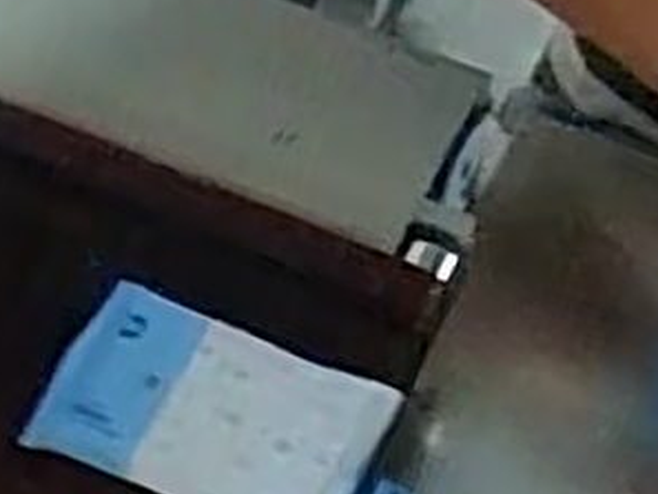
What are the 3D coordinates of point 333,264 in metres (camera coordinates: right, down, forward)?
(0.002, 0.008, 0.735)

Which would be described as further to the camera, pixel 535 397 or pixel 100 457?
pixel 535 397

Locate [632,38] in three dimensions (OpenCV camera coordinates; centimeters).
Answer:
(13.4, -9.2, 73.8)

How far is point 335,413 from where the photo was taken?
0.665 meters

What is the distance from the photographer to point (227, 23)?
0.825 meters

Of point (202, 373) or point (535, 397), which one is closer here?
point (202, 373)

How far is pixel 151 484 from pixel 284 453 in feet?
0.180

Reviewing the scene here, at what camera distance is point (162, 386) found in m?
0.673

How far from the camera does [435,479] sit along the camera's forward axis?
79.8 centimetres

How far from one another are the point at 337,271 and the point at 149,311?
0.310 ft

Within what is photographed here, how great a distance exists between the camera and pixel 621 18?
29.31 inches

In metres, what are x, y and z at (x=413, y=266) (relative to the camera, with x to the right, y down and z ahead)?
(0.037, 0.009, 0.727)

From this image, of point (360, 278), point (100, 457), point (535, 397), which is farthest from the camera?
point (535, 397)

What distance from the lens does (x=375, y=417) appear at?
664mm

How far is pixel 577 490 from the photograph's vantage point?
785 mm

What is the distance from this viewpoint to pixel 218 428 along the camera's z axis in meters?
0.658

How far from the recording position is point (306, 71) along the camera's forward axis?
81.6cm

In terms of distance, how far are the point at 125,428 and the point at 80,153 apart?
0.154 meters

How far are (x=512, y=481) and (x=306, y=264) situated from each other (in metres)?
0.153

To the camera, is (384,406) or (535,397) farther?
(535,397)

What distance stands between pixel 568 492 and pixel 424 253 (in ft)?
0.466

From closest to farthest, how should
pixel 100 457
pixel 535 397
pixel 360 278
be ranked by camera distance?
pixel 100 457 < pixel 360 278 < pixel 535 397

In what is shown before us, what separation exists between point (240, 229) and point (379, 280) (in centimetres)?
6.8
